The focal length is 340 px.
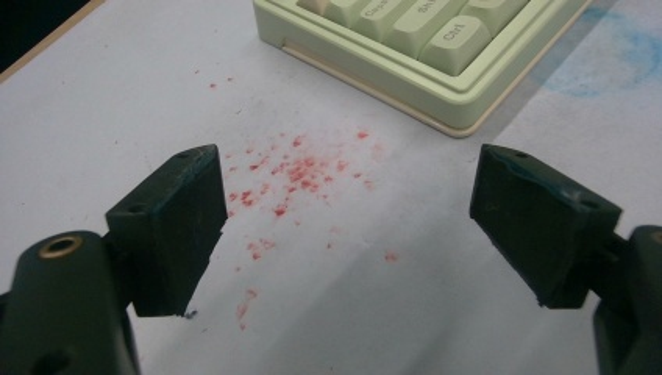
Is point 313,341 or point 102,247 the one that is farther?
point 313,341

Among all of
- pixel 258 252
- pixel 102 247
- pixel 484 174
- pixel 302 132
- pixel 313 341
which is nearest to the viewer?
pixel 102 247

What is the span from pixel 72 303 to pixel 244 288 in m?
0.085

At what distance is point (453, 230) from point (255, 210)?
84mm

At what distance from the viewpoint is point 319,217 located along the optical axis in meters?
0.141

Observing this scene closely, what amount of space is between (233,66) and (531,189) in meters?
0.188

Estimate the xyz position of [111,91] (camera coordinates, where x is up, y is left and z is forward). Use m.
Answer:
(0.070, 0.160, 0.244)

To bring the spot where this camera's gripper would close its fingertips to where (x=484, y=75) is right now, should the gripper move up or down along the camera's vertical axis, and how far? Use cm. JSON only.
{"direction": "up", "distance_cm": 3.7}

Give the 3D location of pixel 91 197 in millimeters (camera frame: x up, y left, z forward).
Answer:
(-6, 138, 194)

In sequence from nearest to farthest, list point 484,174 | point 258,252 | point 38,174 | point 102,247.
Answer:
point 102,247
point 484,174
point 258,252
point 38,174

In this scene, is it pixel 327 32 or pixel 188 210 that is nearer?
pixel 188 210

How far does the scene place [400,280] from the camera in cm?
11.8

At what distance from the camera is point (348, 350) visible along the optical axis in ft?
0.367

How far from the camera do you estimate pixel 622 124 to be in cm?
12.0

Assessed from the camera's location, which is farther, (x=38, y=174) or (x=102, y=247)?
(x=38, y=174)

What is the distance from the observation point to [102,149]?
0.213m

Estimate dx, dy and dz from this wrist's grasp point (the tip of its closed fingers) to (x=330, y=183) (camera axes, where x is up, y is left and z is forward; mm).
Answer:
(-3, 5, 40)

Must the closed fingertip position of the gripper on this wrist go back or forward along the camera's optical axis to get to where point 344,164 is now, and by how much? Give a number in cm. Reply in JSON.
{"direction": "forward", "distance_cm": 4.2}

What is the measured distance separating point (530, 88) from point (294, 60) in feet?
0.402

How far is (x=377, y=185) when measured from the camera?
0.459 ft

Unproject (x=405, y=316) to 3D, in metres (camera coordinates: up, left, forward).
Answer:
(-0.042, -0.024, 0.112)

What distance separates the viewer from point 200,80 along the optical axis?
0.707 feet

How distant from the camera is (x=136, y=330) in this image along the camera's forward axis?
5.56 inches

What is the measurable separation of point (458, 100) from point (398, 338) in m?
0.085

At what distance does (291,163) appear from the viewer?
0.523 ft

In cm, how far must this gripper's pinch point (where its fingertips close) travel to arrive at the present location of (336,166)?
4.3

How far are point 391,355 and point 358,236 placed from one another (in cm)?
4.3
